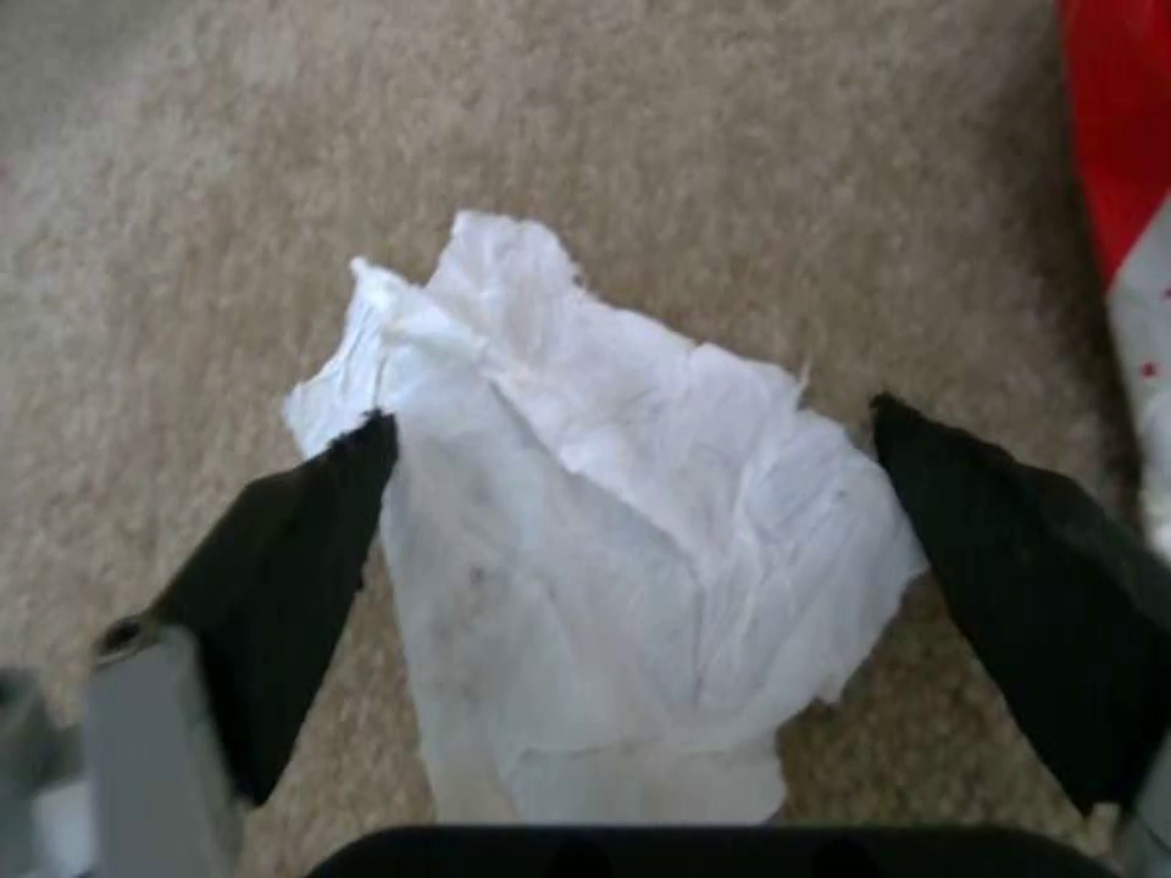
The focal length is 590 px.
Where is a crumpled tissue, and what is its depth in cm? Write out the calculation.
Location: (609, 587)
Edges: (285, 405), (809, 703)
Size in pixels = √((809 − 285)² + (703 − 405)²) = 603 px
Real size ≈ 12.9 cm
Distance = focal length × real size / size in pixels = 590 × 12.9 / 603 = 12.6 cm
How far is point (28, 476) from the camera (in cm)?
16.0
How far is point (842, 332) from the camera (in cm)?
12.7
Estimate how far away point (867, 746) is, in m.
0.110
